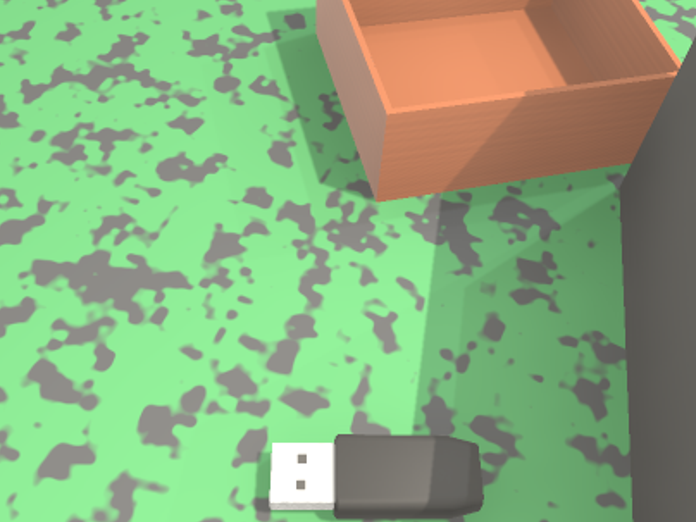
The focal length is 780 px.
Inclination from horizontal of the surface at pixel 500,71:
0°
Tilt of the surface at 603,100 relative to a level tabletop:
90°
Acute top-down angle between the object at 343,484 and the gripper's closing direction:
2°
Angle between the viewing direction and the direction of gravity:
37°
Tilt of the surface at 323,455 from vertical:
90°
